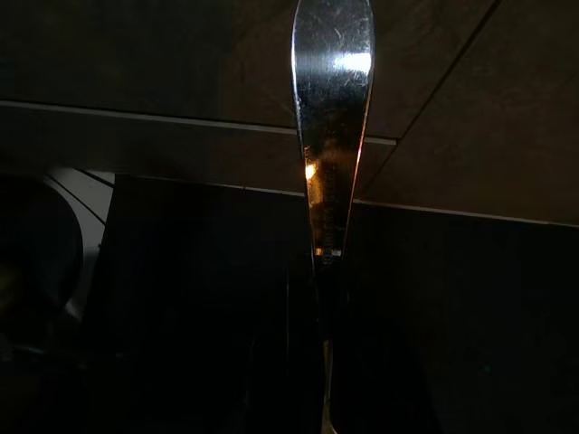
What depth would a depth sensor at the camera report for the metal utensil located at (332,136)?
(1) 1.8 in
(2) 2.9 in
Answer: 2
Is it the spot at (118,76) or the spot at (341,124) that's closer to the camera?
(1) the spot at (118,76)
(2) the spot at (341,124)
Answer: 2
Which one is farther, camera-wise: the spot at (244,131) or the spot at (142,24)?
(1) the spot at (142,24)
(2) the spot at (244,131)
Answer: 2
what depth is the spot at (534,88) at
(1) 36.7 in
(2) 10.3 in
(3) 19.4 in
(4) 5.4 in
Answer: 2
